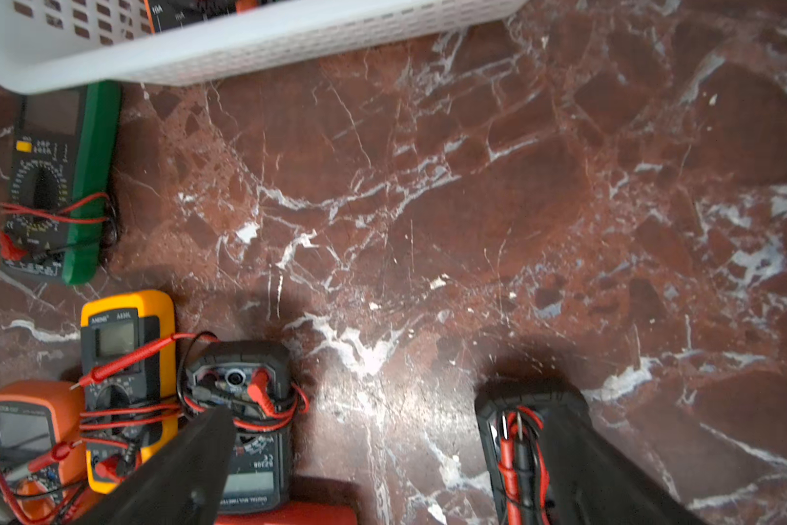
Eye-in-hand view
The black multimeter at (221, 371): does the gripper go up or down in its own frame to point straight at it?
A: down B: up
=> A
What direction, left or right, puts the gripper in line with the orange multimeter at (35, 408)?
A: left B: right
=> A
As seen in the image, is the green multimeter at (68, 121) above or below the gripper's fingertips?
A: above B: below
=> A
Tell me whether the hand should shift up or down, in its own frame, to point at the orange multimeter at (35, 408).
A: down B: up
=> A
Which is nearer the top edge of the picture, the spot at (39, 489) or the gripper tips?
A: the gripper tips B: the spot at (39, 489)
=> A
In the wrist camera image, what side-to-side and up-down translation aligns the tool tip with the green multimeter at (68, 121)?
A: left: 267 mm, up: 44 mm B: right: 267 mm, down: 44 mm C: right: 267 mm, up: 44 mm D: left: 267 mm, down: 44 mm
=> A
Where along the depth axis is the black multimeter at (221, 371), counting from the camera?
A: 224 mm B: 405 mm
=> A
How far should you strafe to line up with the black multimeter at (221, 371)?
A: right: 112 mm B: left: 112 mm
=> B
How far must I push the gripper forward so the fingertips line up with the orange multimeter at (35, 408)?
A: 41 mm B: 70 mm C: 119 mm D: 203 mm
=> C
